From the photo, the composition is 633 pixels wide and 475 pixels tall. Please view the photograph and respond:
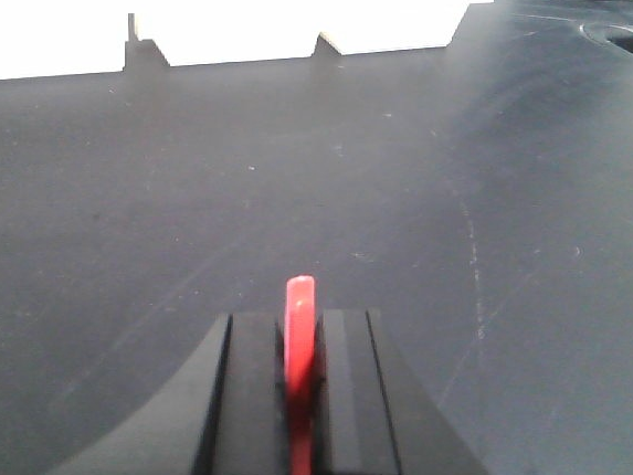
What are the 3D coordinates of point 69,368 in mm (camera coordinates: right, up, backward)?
(-101, -53, -223)

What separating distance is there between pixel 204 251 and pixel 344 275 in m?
0.07

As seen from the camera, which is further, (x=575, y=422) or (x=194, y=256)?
(x=194, y=256)

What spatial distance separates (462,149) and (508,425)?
221mm

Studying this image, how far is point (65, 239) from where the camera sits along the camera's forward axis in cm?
27.4

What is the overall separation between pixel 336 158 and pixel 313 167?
0.02 m

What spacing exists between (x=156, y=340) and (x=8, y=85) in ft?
0.80

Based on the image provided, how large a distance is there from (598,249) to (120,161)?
0.30 metres

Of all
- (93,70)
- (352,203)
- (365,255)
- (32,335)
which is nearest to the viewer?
(32,335)

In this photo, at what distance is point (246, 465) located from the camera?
0.07 meters

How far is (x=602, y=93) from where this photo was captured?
20.68 inches

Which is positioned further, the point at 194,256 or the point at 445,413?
the point at 194,256

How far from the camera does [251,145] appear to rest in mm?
364

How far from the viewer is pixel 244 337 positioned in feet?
0.34

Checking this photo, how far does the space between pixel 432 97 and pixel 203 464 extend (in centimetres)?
43.3

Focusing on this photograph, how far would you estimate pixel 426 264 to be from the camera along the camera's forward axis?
306 mm

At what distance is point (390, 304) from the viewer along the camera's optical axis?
27.9 centimetres

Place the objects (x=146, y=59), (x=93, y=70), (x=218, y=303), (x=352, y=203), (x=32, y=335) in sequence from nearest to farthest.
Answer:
1. (x=32, y=335)
2. (x=218, y=303)
3. (x=352, y=203)
4. (x=93, y=70)
5. (x=146, y=59)

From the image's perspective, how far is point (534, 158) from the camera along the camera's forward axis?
41.2 centimetres

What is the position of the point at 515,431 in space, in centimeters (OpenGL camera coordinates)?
(8.3, -8.1, -23.8)

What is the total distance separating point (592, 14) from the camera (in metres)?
0.71

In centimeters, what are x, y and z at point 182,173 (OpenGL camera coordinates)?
(-8.2, 3.9, -32.9)

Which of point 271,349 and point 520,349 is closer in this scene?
point 271,349
